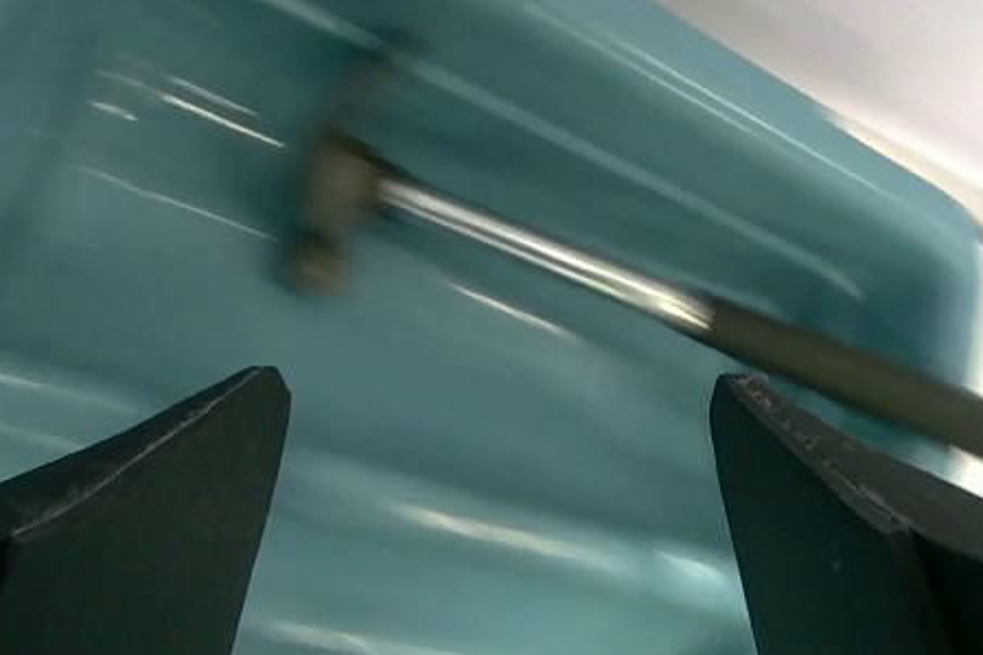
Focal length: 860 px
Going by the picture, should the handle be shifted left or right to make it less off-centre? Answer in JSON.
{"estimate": "left"}
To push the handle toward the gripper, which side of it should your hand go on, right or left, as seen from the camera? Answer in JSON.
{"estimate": "right"}
